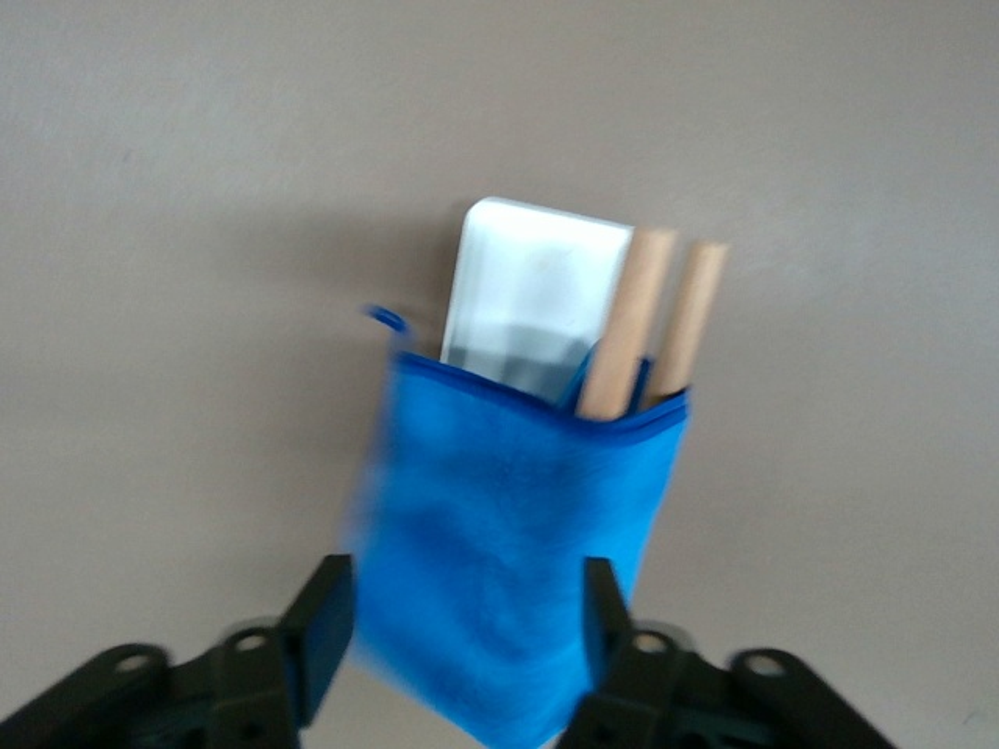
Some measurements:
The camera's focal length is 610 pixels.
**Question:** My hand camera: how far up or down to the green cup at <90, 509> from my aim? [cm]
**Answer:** not in frame

